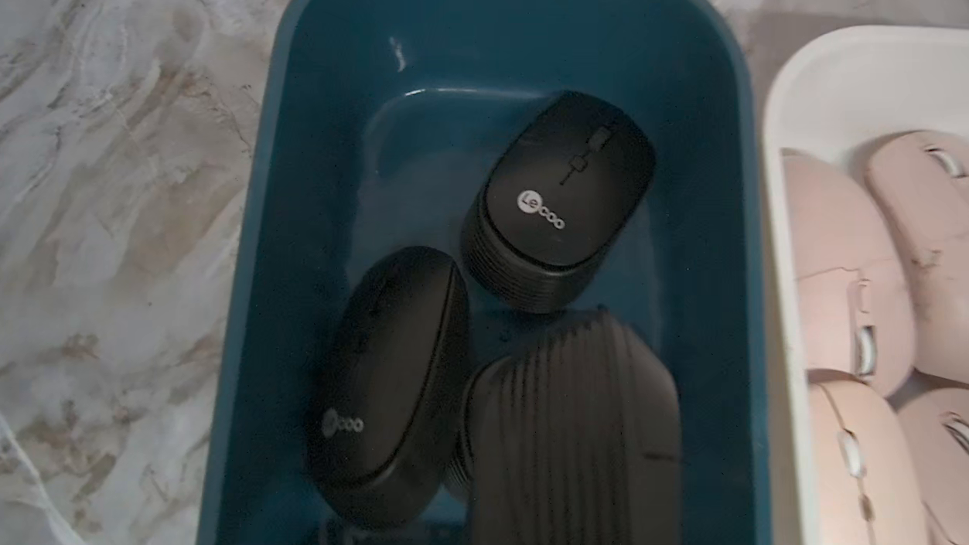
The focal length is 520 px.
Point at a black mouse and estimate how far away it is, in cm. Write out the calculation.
Pixel: (561, 192)
Endpoints: (497, 295), (614, 106)
Size in the image = √((614 - 497)² + (295 - 106)²) = 222 px
True size ≈ 9.5 cm
Depth = focal length × true size / size in the image = 520 × 9.5 / 222 = 22.3 cm
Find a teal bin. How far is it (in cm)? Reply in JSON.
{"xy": [432, 38], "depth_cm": 21.0}
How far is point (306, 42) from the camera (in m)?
0.177
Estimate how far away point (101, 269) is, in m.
0.218
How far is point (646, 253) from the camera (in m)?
0.233
